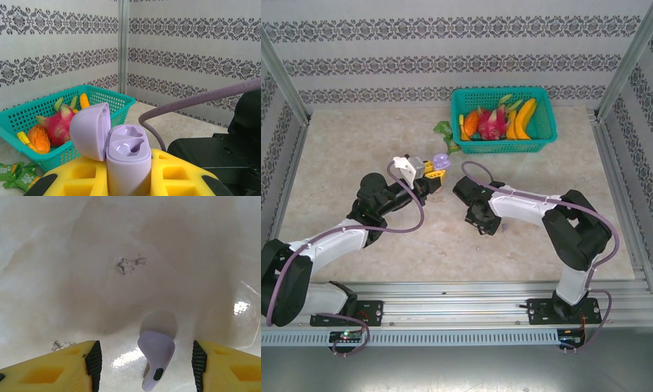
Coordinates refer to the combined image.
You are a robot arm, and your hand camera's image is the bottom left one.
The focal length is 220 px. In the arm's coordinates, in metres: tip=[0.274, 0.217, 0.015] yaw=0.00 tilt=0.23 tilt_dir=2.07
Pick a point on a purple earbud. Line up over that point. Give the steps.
Purple earbud: pixel (156, 352)
Spot straight below the gripper: (147, 351)
Error right in the image: about 0.004 m
Error up in the image: about 0.000 m
Image right, in the arm's axes = (cos(yaw), sin(yaw)) = (cos(0.00), sin(0.00)) = (1.000, 0.000)
Image up, in the arm's axes = (-sin(yaw), cos(yaw)) = (0.000, 1.000)
Move = error right * image right + error up * image up = 0.004 * (1.000, 0.000) + 0.000 * (0.000, 1.000) = (0.004, 0.000) m
New position = tip + move = (0.274, 0.217) + (0.004, 0.000) = (0.278, 0.217) m
Distance to move = sqrt(0.004^2 + 0.000^2) = 0.004 m
Lined up already (within 0.02 m)? 0.004 < 0.02, so yes
